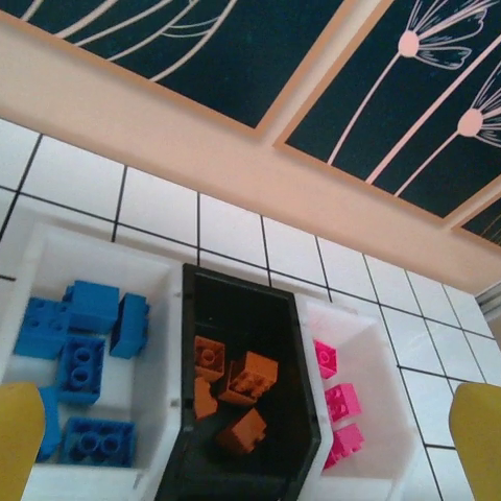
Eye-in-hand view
> To place a caption next to the blue brick at (81,359) outside the gap between the blue brick at (81,359) and the gripper, should it sit to the right or left of the blue brick at (81,359)?
left
> If a crop mistakenly cut the blue brick at (81,359) out of the photo, which half was kept, right or left?
right
